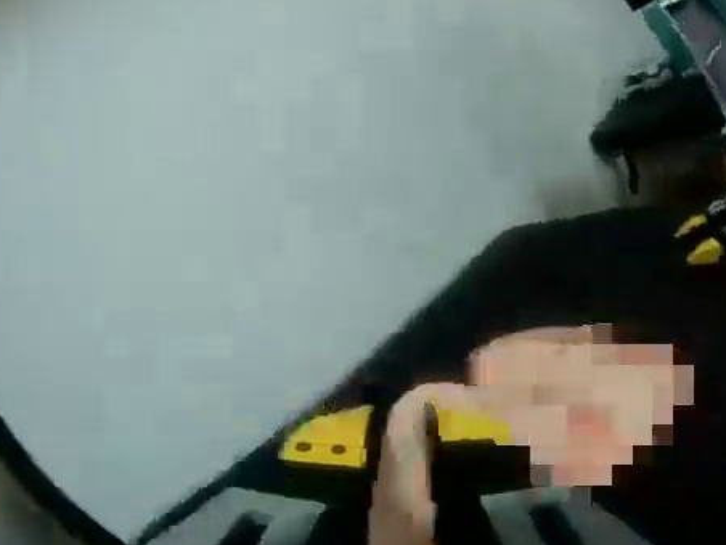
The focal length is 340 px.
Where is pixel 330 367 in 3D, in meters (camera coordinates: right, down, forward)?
(-0.068, 0.190, 0.666)

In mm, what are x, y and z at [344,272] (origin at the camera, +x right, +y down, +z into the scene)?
(-36, 0, 671)

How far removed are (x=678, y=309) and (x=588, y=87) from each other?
1226 mm

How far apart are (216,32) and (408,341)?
75.9 centimetres

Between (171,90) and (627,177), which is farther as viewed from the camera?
(627,177)

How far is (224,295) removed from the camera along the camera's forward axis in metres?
0.576

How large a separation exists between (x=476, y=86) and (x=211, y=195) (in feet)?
2.369

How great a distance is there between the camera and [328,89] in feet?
2.091

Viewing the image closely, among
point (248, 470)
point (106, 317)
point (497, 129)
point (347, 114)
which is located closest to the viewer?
point (106, 317)

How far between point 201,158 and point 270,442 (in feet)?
1.812

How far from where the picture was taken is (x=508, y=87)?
83.8 cm

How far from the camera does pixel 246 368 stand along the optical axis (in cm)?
59.5

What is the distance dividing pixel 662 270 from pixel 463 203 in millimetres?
509

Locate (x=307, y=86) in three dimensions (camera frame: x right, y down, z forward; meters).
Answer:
(-0.121, -0.379, 0.620)

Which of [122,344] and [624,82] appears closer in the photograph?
[122,344]

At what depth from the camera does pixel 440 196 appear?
756 mm

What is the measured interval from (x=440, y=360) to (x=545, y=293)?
204 mm

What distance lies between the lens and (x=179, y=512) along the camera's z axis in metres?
0.504

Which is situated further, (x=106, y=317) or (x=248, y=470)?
(x=248, y=470)

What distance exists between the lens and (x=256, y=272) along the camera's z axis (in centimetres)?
60.0

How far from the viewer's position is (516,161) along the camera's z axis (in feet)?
2.805

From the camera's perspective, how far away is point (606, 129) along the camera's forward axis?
961 millimetres

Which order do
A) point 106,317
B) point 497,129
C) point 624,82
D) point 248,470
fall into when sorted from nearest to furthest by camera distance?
1. point 106,317
2. point 248,470
3. point 497,129
4. point 624,82
